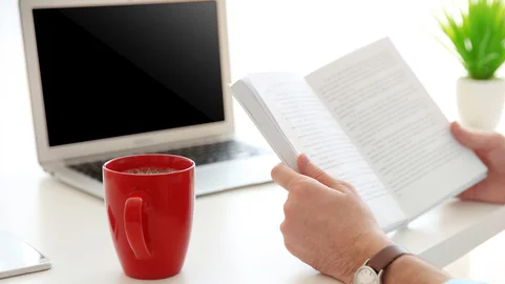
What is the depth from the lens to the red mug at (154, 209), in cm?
68.1
